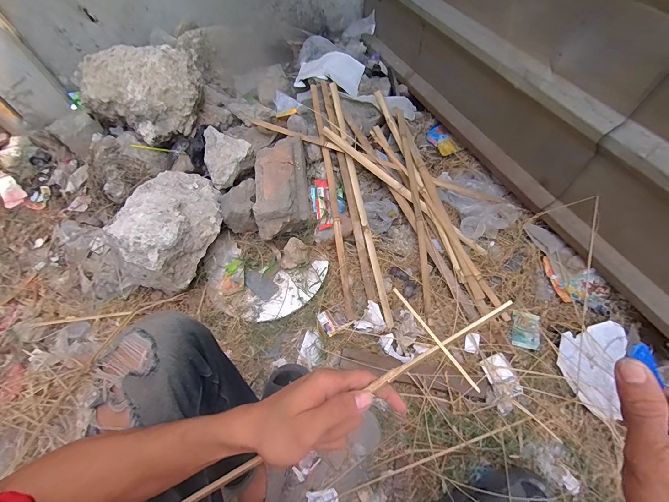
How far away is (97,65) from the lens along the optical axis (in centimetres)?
97.9

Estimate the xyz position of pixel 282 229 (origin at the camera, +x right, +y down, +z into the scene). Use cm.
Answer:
(-15.1, -6.3, 86.2)

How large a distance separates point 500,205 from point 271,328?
0.769 meters

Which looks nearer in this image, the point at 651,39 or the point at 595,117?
the point at 651,39

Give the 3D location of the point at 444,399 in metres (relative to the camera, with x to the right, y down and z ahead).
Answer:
(0.266, 0.359, 0.719)

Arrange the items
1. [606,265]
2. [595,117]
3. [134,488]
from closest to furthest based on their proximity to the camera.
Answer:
[134,488], [595,117], [606,265]

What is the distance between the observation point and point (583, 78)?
67.0 centimetres

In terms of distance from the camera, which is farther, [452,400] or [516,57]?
[516,57]

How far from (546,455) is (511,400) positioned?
0.400 ft

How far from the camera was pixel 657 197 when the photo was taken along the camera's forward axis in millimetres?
668

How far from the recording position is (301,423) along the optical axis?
10.06 inches

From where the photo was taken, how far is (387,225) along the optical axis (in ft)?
3.096

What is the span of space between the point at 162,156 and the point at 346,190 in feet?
2.093

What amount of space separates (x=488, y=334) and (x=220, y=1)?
1.505 m

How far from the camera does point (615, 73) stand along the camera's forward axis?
613mm

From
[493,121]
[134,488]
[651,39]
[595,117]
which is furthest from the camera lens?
[493,121]

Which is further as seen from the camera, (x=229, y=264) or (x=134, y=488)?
(x=229, y=264)

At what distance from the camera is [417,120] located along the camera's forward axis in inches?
45.36

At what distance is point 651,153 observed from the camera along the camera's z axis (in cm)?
60.4

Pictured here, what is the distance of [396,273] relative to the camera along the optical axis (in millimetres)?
878

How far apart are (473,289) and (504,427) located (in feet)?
1.071

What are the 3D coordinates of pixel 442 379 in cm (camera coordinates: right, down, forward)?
(26.8, 31.7, 73.4)

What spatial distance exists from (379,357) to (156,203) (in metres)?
0.720
